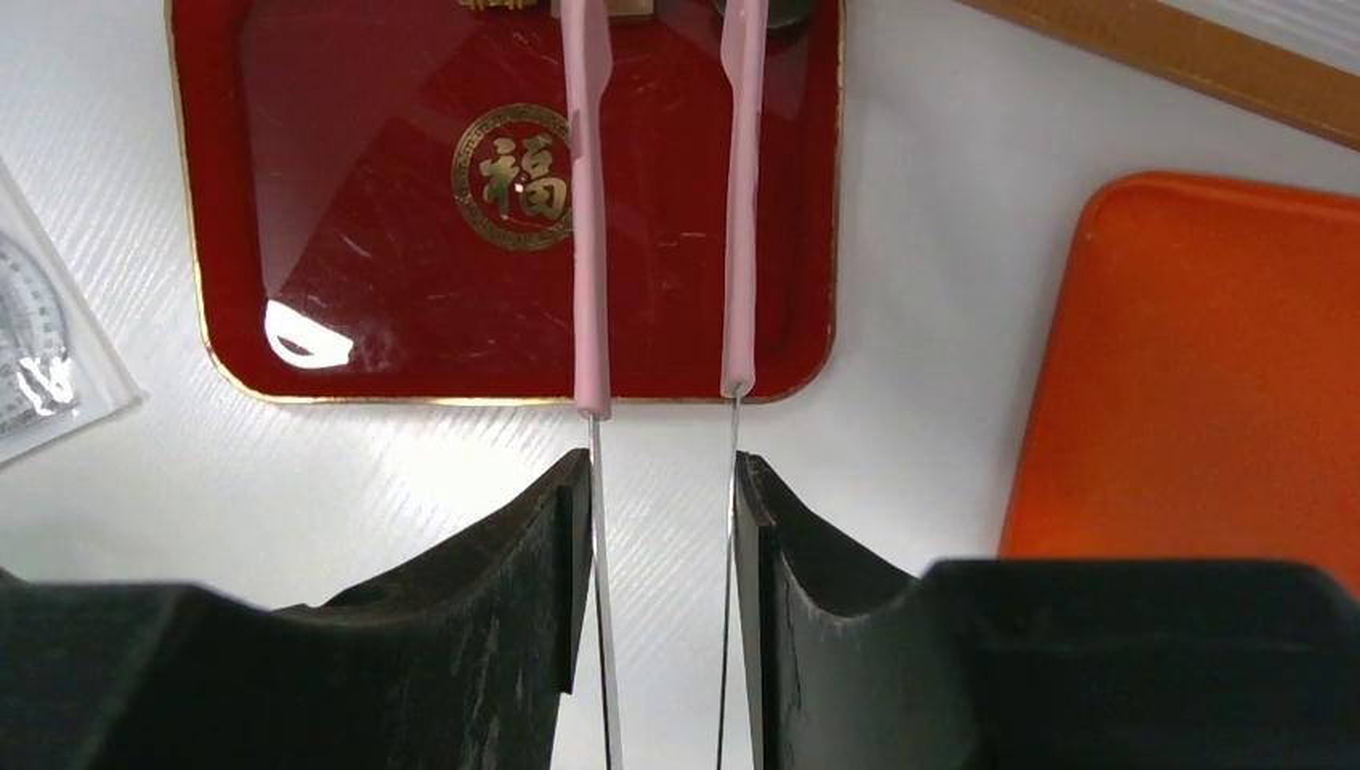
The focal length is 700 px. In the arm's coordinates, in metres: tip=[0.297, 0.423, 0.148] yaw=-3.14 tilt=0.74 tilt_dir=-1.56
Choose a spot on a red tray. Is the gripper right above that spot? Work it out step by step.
Red tray: at (380, 161)
Going straight down, the gripper lands at: (682, 387)
Offset right in the picture ≈ -0.117 m
Offset up in the picture ≈ 0.088 m
Picture right, in the arm's axes = (cos(yaw), sin(yaw)) = (cos(-3.14), sin(-3.14)) = (-1.000, -0.002)
Picture up, in the arm's axes = (-sin(yaw), cos(yaw)) = (0.002, -1.000)
Move = offset right * picture right + offset up * picture up = -0.117 * (-1.000, -0.002) + 0.088 * (0.002, -1.000) = (0.117, -0.088) m
New position = tip + move = (0.297, 0.423) + (0.117, -0.088) = (0.414, 0.335) m
Distance to move = sqrt(0.117^2 + (-0.088)^2) = 0.146 m
Lined up (within 0.02 m)? 0.146 >= 0.02, so no
